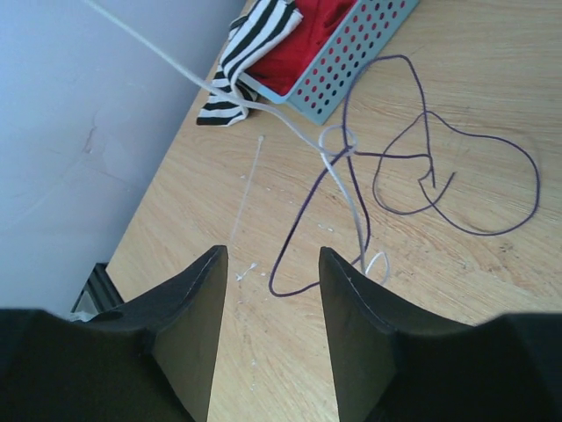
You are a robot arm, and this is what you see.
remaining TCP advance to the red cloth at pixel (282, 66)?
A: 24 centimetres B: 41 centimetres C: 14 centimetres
B
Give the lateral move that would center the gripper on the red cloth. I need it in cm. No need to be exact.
Right 2 centimetres.
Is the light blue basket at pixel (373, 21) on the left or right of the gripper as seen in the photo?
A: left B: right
B
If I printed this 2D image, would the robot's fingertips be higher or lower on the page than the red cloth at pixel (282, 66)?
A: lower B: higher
A
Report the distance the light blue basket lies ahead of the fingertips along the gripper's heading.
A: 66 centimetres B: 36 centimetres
B
